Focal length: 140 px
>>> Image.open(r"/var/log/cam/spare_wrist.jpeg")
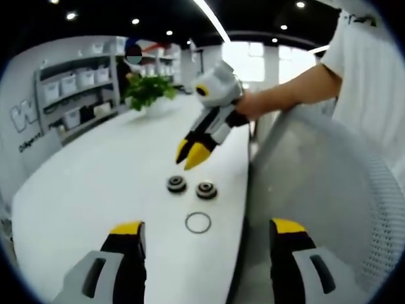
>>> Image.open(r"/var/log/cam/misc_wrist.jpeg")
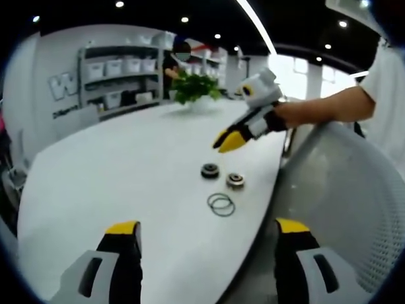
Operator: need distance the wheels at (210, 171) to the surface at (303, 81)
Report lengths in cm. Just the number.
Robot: 535.1
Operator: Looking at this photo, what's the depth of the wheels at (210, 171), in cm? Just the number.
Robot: 31.2
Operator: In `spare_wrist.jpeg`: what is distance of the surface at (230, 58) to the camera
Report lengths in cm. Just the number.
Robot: 423.8
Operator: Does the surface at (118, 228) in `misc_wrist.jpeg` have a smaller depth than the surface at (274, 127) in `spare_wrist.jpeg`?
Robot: yep
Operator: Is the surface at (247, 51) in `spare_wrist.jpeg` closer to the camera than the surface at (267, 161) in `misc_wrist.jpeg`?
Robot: nope
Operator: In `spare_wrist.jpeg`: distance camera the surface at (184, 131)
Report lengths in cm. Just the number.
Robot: 59.0
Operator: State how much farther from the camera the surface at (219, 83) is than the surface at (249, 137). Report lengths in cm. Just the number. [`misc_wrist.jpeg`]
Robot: 395.9
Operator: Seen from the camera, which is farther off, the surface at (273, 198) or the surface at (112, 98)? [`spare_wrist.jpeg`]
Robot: surface at (112, 98)
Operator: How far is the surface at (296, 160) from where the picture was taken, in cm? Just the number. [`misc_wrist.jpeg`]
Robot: 29.9
